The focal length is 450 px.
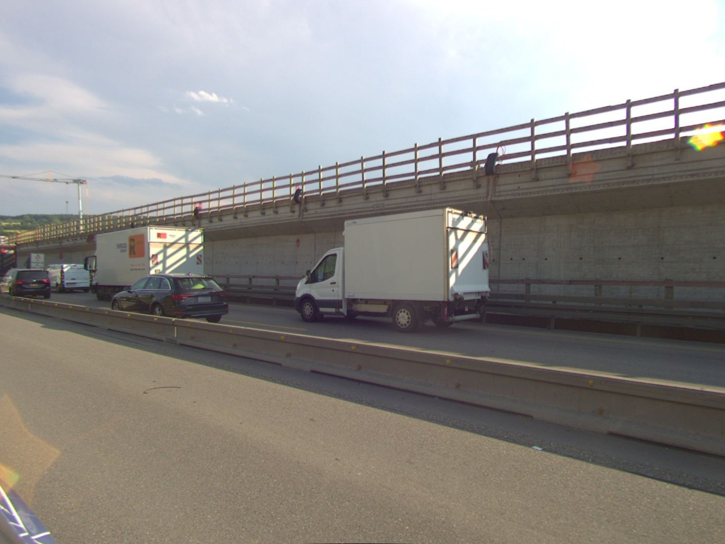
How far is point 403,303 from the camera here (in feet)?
36.2

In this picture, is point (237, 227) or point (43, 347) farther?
point (237, 227)

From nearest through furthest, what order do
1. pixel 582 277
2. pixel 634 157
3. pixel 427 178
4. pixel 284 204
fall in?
1. pixel 634 157
2. pixel 582 277
3. pixel 427 178
4. pixel 284 204

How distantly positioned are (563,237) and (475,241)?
6.05 m

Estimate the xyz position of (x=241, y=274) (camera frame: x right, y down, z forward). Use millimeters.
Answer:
(-7357, 111, 27430)

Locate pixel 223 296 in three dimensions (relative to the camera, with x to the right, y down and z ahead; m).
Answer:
(-3.67, 0.63, 11.96)

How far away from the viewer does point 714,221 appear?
12.4 meters

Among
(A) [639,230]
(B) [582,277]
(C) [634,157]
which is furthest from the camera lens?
(B) [582,277]

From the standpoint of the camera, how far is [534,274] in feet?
51.2

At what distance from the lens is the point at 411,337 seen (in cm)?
1043

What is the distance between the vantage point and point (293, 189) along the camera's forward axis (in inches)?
875

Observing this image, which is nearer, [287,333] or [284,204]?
[287,333]

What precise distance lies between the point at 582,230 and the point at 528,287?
2.55 metres

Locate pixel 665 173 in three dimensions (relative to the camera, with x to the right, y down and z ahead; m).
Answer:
(8.21, -2.58, 12.23)

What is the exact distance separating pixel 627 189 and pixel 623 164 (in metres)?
0.73

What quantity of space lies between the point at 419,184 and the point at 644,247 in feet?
25.6

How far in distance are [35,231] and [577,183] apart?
62.9m

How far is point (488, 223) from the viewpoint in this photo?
36.7 feet

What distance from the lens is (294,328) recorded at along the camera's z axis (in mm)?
12031

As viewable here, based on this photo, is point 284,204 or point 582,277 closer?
point 582,277

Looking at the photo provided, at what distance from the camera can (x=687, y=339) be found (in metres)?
10.7

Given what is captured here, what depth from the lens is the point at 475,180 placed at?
15.8 meters

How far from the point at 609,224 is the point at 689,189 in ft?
7.60
